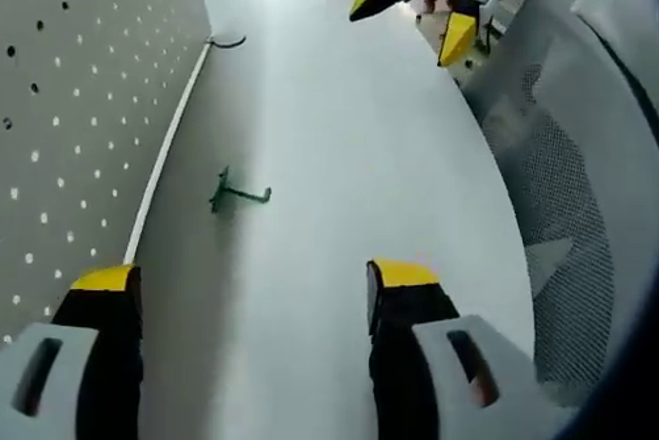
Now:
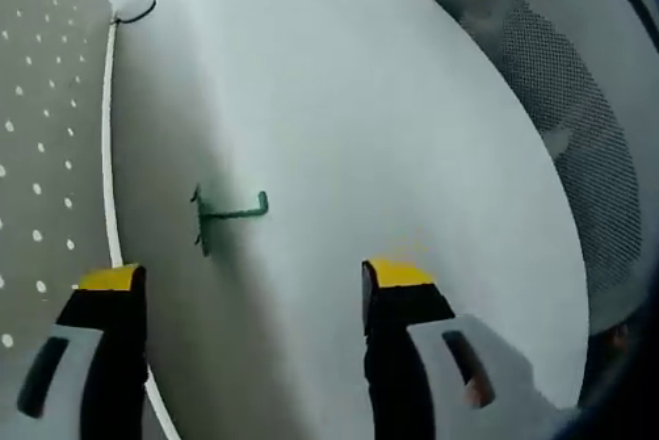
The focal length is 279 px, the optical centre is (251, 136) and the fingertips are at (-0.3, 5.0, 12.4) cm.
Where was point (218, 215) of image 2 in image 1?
[233, 191]
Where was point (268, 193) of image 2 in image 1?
[273, 191]
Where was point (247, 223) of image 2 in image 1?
[251, 204]
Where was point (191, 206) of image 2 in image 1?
[217, 178]
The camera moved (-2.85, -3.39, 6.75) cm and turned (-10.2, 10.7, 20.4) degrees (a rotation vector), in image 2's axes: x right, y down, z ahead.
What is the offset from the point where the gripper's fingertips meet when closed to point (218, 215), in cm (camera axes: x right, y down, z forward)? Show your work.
Match in image 1: (233, 191)
Lens distortion: small
With the camera's turn undone = (233, 191) rotated by (10.2, -10.7, -20.4) degrees = (193, 154)
Disparity in y = 154 - 215 = -61 px
Pixels from centre = 154 - 136 = 18 px
Depth = (focal length * move down - pixels from centre * move ahead) / disparity = (279 * (-3.39) - 18 * 6.75) / (-61) = (-945.81 - 121.5) / (-61) = -1067.31 / (-61) = 17.5 cm
Right of the camera = (x - centre x) * depth / focal length = (218 - 251) * 17.5 / 279 = -2.1 cm
Down from the camera = (y - centre y) * depth / focal length = (215 - 136) * 17.5 / 279 = 5.0 cm
Offset = (right, down, depth) - fingertips = (-2.1, 5.0, 17.5) - (-0.3, 5.0, 12.4) = (-1.8, 0.0, 5.1) cm
Between the fingers? no
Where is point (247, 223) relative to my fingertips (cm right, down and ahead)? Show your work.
Match in image 1: (251, 204)
Lens distortion: small
With the camera's turn undone = (251, 204) rotated by (10.2, -10.7, -20.4) degrees = (215, 159)
Disparity in y = 159 - 223 = -64 px
Pixels from centre = 159 - 136 = 23 px
Depth = (focal length * move down - pixels from centre * move ahead) / disparity = (279 * (-3.39) - 23 * 6.75) / (-64) = (-945.81 - 155.25) / (-64) = -1101.06 / (-64) = 17.2 cm
Right of the camera ≈ -0.3 cm
Down from the camera ≈ 5.6 cm
Offset = (right, down, depth) - fingertips = (-0.3, 5.6, 17.2) - (-0.3, 5.0, 12.4) = (0.0, 0.6, 4.8) cm
Between the fingers? no
